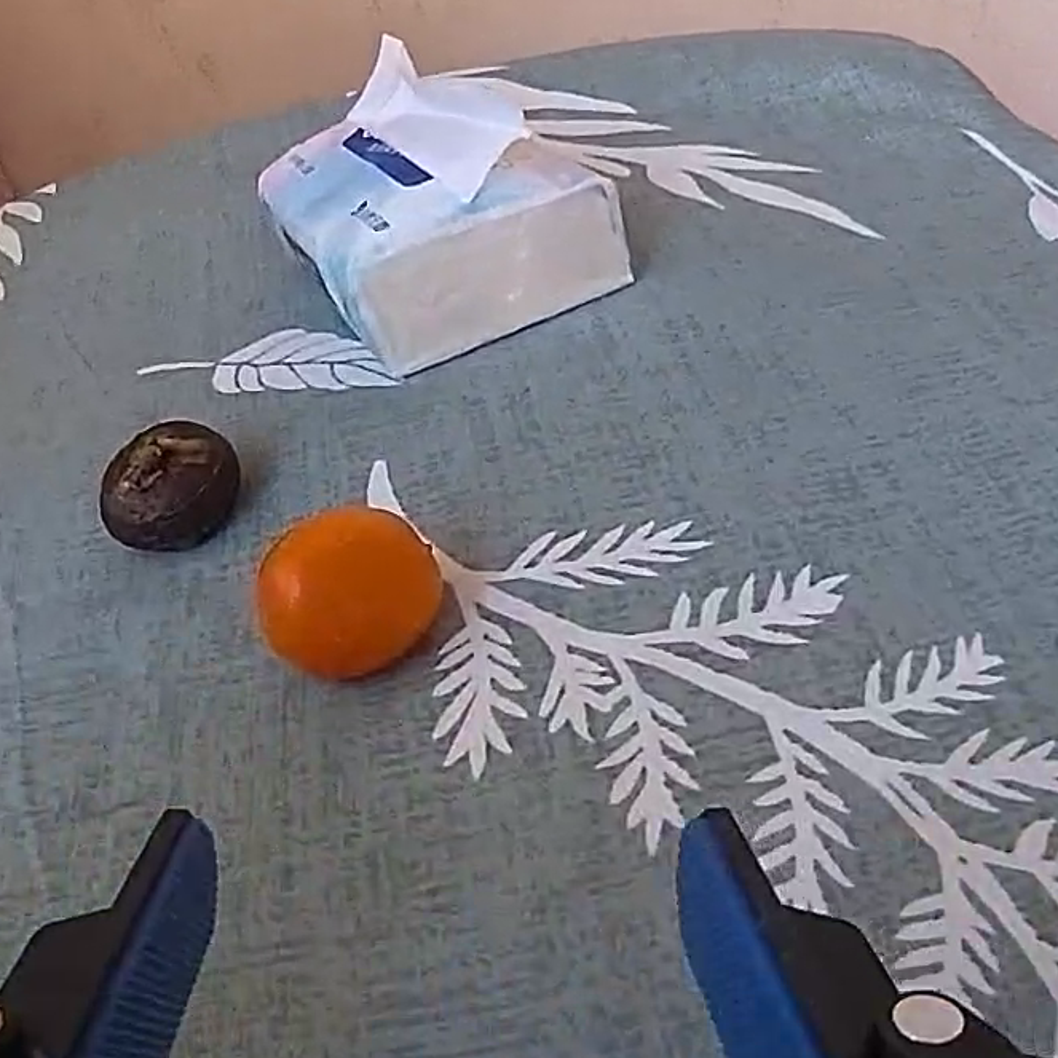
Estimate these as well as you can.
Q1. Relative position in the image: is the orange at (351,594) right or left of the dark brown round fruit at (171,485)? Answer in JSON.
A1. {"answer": "right"}

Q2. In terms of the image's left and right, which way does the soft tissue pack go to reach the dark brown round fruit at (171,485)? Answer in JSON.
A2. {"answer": "left"}

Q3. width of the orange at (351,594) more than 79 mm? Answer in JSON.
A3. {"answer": false}

